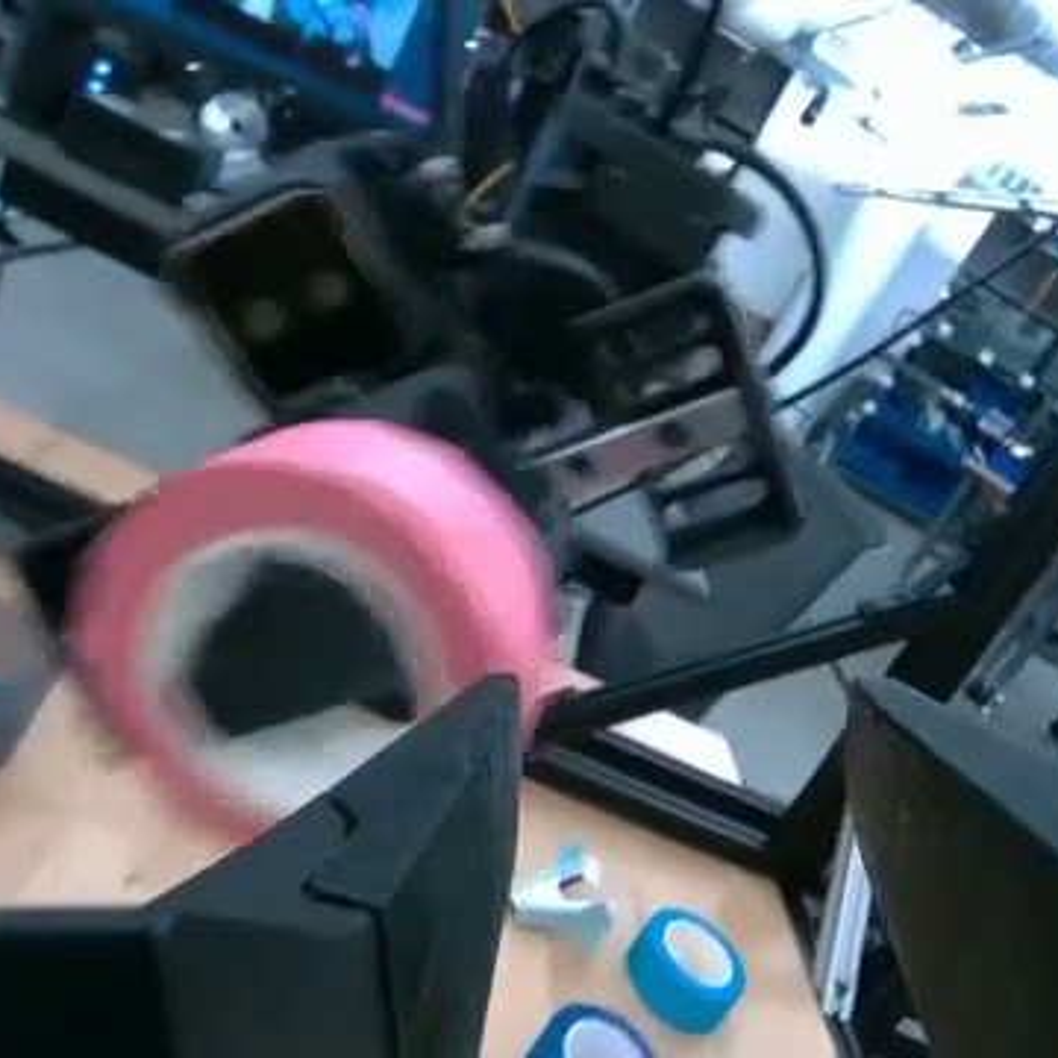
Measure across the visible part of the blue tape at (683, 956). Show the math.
True size ≈ 5.9 cm
Edges: (638, 934), (730, 1006)
Size in the image = √((730 - 638)² + (1006 - 934)²) = 117 px
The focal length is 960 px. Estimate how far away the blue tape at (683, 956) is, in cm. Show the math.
Depth = focal length · true size / size in the image = 960 · 5.9 / 117 = 48.4 cm
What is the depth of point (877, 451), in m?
5.005
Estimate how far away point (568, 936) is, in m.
0.505
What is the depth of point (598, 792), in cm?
62.6
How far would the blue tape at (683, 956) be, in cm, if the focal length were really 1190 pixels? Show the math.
Depth = focal length · true size / size in the image = 1190 · 5.9 / 117 = 60.0 cm
